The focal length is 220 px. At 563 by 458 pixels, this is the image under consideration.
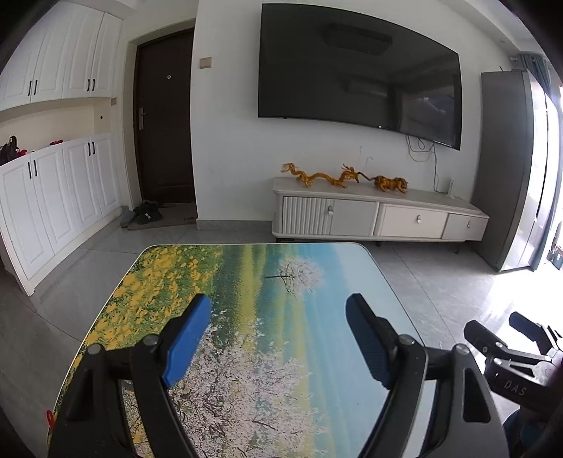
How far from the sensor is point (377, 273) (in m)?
0.43

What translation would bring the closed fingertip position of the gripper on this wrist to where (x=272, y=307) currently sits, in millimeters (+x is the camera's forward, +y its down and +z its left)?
(225, 85, 10)

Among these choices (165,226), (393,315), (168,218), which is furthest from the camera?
(168,218)

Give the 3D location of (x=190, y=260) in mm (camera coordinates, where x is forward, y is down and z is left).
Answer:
(468, 54, 202)

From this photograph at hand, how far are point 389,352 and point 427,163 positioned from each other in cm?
178.4

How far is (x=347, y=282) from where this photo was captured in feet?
1.35

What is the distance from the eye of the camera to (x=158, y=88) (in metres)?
1.58

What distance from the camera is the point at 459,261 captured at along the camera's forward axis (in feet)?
4.10

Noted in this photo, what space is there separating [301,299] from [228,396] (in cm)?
21.0

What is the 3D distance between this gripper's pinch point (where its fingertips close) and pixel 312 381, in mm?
190

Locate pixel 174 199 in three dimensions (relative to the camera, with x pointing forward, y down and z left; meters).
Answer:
(2.143, -0.411, 1.130)

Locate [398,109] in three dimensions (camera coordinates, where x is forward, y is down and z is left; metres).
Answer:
(1.095, -0.859, -0.808)

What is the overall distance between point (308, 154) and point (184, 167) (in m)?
1.34

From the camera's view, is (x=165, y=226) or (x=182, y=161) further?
(x=182, y=161)

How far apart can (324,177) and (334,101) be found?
50.4 centimetres

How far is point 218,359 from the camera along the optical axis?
260 millimetres

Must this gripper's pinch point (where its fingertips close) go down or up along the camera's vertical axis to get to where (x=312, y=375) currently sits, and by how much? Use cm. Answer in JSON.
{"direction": "down", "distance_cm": 14.8}

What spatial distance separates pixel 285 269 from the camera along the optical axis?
0.45 metres

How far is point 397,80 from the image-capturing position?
3.255ft

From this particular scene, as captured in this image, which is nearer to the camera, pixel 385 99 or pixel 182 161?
pixel 385 99

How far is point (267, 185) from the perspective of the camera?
4.739ft

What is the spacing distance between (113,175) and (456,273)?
3.17 metres

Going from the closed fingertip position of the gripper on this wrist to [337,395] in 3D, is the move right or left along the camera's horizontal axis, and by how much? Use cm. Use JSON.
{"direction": "right", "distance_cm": 7.5}

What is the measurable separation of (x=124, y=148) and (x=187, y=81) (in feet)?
3.04

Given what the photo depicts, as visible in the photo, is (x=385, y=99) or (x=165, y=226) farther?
(x=165, y=226)

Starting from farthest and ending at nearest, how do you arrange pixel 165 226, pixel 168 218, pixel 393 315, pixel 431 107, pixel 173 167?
pixel 173 167 → pixel 168 218 → pixel 165 226 → pixel 431 107 → pixel 393 315

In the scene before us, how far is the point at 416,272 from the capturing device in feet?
3.84
